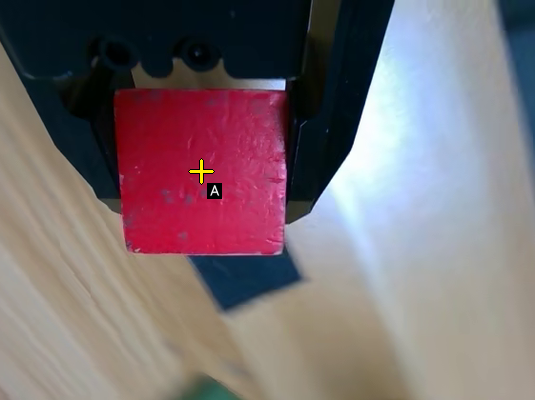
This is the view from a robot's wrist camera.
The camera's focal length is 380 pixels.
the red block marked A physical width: 43mm
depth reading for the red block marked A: 97mm
